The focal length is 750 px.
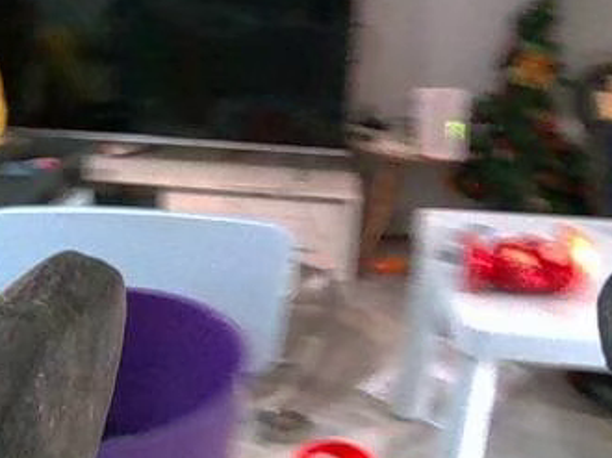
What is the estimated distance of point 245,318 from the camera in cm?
92.5

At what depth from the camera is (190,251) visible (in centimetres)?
91.0

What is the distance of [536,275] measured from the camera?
110.8cm

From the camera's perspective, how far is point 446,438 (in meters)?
1.13

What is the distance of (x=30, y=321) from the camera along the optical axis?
7.6 cm

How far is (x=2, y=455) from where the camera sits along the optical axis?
0.06m

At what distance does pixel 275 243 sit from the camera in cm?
91.0

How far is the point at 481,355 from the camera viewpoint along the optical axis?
105.6cm

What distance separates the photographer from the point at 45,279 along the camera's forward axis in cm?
9.0
